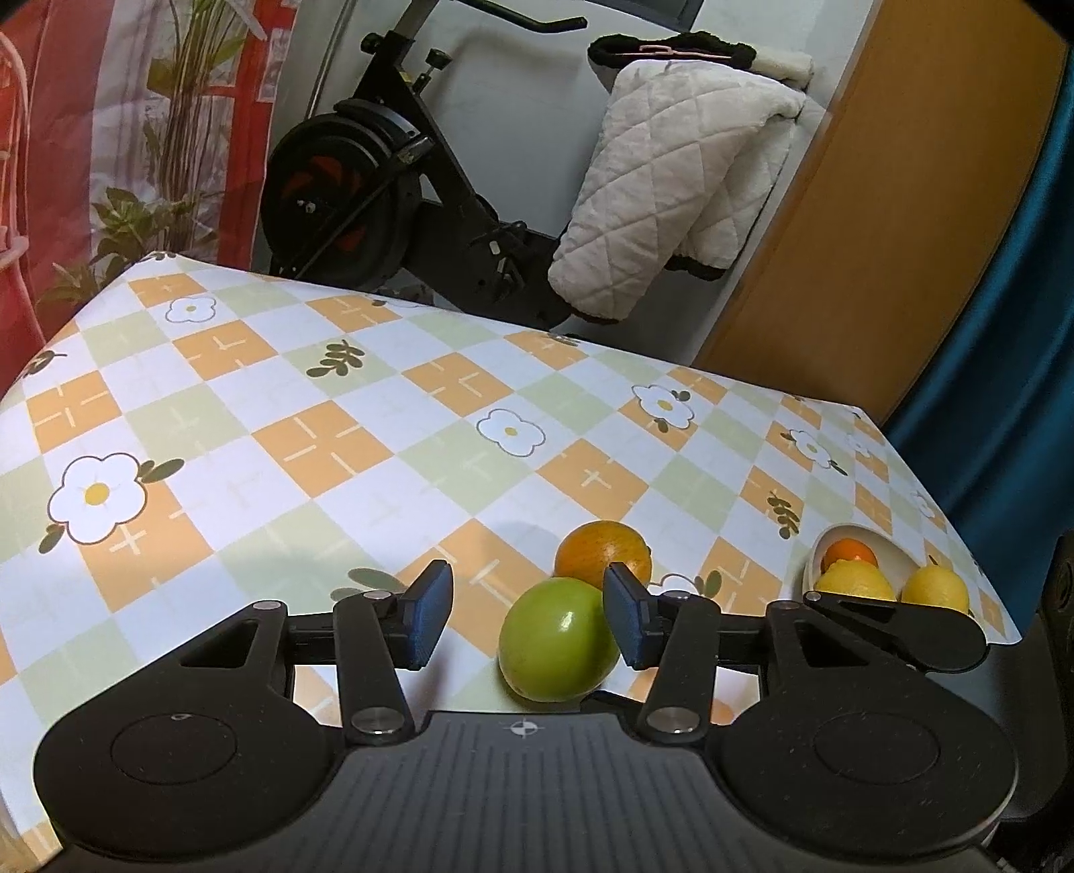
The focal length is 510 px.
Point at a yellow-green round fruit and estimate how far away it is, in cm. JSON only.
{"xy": [934, 586], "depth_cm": 25.5}
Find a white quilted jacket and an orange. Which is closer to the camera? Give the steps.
White quilted jacket: at (695, 138), depth ~ 61.5 cm
Orange: at (598, 544), depth ~ 21.0 cm
Comparison: 21.0 < 61.5
Closer to the camera: orange
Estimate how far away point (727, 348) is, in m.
0.68
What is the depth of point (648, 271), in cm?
76.1
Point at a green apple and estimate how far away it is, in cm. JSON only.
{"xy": [557, 644], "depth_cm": 16.6}
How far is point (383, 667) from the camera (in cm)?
7.4
